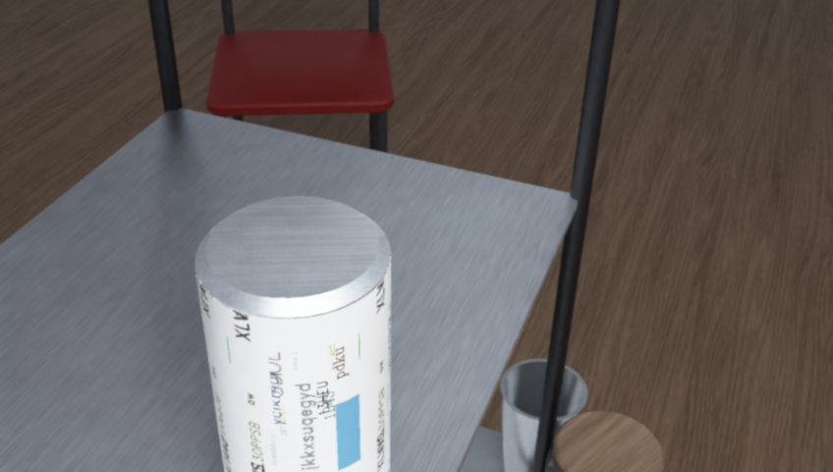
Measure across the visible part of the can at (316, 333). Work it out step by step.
Physical size ≈ 6.3 cm
Opposite edges: (204, 333), (390, 333)
Size in pixels = 390 - 204 = 186 px
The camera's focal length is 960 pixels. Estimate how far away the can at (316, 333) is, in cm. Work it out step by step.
Depth = focal length · physical size / size in pixels = 960 · 6.3 / 186 = 32.5 cm
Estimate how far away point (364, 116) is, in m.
3.135
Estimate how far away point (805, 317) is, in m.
2.366
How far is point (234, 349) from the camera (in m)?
0.316
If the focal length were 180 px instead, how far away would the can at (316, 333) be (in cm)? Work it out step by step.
Depth = focal length · physical size / size in pixels = 180 · 6.3 / 186 = 6.1 cm
